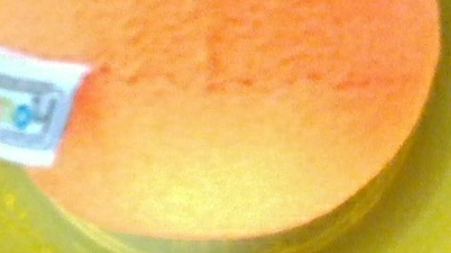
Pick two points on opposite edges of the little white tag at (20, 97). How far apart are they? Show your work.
True size ≈ 1.5 cm
Edge pixels: (7, 160), (29, 56)
Size in pixels = √((29 − 7)² + (160 − 56)²) = 106 px
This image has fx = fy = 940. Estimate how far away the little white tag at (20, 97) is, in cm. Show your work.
Distance from the camera = focal length × true size ÷ size in pixels = 940 × 1.5 ÷ 106 = 13.3 cm
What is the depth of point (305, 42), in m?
0.125
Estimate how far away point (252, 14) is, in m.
0.123
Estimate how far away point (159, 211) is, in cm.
13.8
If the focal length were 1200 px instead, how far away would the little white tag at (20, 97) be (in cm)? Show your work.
Distance from the camera = focal length × true size ÷ size in pixels = 1200 × 1.5 ÷ 106 = 17.0 cm
